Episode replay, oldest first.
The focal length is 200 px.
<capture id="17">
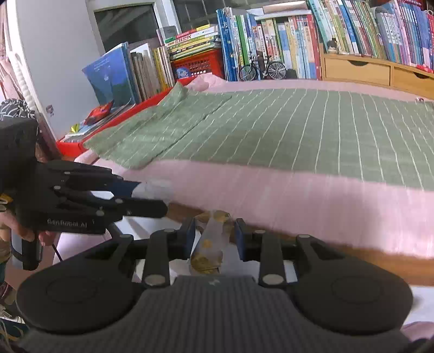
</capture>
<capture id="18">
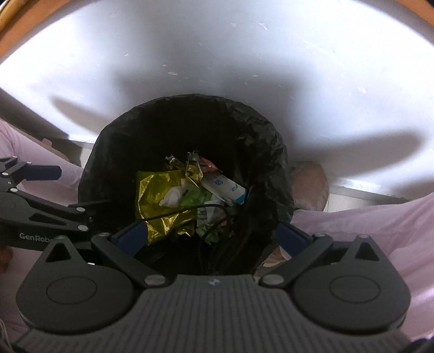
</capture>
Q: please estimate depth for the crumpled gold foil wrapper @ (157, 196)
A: ~0.335 meters
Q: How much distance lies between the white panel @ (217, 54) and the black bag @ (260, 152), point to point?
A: ~0.121 meters
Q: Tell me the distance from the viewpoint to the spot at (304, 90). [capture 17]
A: ~0.457 meters
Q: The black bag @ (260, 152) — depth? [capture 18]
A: ~0.231 meters
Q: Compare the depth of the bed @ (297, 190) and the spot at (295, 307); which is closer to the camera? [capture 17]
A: the spot at (295, 307)
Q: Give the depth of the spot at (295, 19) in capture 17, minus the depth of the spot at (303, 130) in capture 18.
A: 0.187 meters
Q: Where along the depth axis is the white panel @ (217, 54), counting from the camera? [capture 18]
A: ~0.187 meters
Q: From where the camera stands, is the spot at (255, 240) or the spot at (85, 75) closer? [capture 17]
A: the spot at (255, 240)
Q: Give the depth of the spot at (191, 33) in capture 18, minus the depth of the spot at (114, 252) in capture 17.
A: 0.093 meters
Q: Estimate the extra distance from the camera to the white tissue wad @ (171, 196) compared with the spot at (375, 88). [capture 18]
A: ~0.184 meters
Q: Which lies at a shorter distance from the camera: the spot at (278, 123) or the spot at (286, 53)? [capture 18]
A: the spot at (286, 53)
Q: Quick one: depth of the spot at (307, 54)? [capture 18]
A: ~0.156 meters
